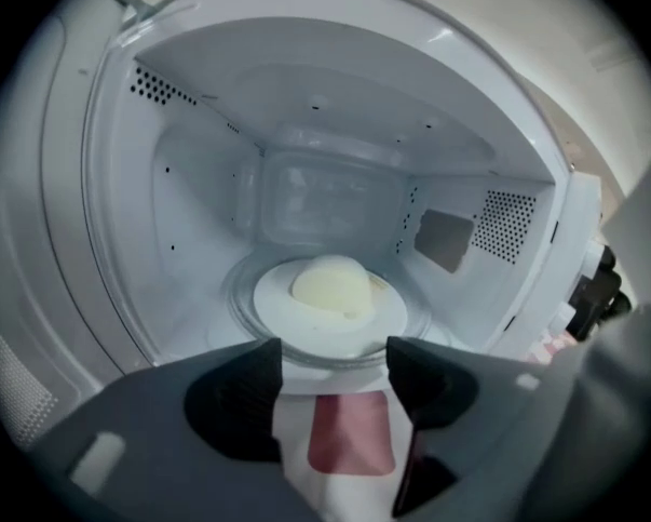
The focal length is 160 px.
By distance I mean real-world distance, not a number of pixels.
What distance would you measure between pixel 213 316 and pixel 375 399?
0.168m

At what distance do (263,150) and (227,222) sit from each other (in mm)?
144

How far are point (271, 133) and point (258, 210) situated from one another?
13.8 cm

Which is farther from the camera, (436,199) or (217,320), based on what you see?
(436,199)

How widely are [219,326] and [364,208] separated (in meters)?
0.300

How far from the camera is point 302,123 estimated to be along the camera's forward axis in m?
0.170

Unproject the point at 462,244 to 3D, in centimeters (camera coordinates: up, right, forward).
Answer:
(2.0, 17.0, 16.5)

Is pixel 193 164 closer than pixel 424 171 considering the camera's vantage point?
Yes

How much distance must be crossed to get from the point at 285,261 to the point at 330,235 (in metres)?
0.115

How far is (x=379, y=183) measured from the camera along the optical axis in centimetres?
29.3

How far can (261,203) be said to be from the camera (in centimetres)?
28.9

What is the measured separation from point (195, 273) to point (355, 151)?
28.1 cm

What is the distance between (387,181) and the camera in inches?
11.49

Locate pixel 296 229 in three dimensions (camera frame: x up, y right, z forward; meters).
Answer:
(0.062, -0.058, 0.316)

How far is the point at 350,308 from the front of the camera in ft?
0.536

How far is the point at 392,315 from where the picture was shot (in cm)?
16.8

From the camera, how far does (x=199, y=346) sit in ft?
0.337

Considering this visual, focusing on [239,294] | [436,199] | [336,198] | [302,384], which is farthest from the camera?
[336,198]

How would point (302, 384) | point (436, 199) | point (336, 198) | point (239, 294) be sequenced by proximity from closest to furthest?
1. point (302, 384)
2. point (239, 294)
3. point (436, 199)
4. point (336, 198)

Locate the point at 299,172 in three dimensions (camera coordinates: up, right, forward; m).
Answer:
(0.164, -0.049, 0.277)

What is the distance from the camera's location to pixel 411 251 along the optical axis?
276mm

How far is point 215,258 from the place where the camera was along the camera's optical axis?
175 millimetres
